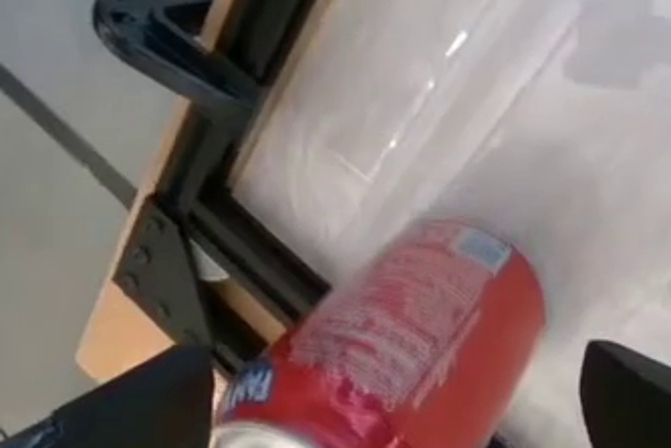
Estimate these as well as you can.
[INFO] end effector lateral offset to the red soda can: right by 6 mm
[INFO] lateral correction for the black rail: left
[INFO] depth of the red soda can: 154 mm
